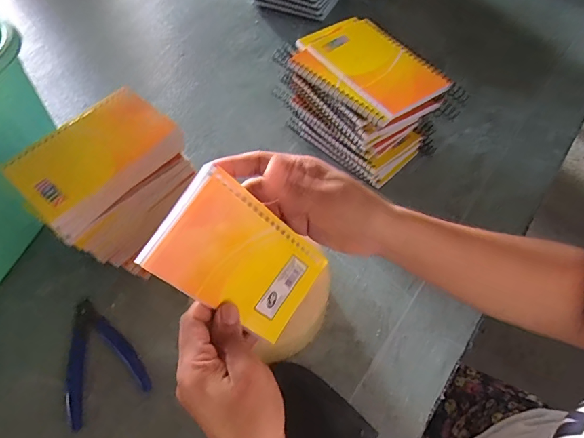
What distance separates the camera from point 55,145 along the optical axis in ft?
1.141

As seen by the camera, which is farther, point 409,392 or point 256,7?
point 256,7

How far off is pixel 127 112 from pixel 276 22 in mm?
446

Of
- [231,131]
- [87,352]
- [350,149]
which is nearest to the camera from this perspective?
[87,352]

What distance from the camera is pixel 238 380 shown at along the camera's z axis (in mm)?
264

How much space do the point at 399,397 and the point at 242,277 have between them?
0.191 meters

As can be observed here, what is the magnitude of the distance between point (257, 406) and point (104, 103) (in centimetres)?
29.4

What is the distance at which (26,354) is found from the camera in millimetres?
400

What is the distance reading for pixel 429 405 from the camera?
37.0cm

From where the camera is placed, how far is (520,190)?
1.693 ft

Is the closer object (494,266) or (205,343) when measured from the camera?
(205,343)

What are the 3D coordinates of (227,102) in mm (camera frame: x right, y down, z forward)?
(-90, -164, 578)

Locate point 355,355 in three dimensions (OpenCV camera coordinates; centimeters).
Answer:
(6.0, 13.0, 39.6)

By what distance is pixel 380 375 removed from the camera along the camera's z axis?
384 mm

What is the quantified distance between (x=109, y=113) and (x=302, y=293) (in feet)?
0.769

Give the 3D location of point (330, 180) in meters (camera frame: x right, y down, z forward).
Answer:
(0.026, -0.027, 0.283)

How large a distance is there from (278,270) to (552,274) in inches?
8.73

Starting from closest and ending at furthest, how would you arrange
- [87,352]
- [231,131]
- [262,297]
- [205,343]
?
[205,343], [262,297], [87,352], [231,131]

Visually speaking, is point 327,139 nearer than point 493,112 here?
Yes

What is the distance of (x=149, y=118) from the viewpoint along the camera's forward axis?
0.373 meters

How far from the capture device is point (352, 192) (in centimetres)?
28.3

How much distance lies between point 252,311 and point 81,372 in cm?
19.8

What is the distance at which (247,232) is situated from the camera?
29.6 cm
